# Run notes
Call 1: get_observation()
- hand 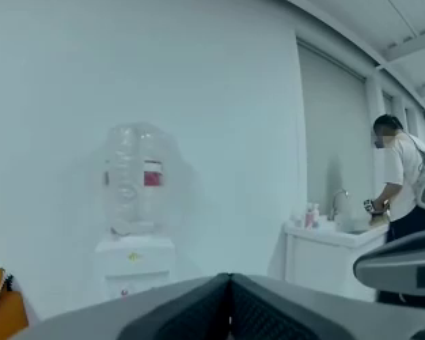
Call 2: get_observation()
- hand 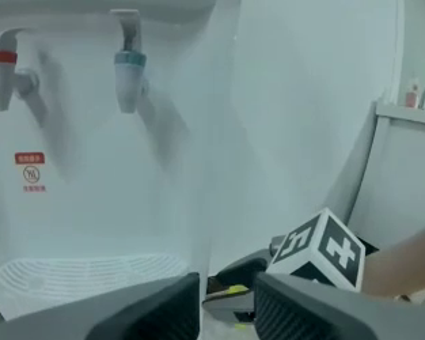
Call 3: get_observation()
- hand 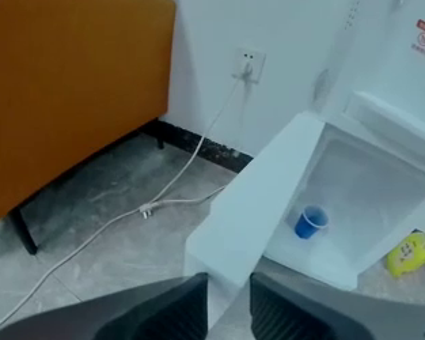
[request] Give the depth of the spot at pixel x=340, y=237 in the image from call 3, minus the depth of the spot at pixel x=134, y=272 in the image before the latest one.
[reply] 26.9 cm
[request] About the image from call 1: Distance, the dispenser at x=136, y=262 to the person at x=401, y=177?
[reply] 160.4 cm
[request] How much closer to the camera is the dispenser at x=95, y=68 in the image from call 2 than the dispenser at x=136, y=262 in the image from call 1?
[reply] 52.5 cm
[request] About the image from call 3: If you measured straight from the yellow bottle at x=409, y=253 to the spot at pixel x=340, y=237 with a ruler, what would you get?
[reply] 26.6 cm
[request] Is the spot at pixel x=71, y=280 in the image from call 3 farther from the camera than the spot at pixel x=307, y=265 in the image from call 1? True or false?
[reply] false
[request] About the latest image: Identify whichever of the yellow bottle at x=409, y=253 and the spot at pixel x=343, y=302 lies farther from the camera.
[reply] the yellow bottle at x=409, y=253
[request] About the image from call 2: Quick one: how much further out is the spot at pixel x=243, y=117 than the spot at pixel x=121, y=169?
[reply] 32.0 cm
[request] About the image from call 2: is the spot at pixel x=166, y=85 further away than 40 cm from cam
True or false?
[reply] false
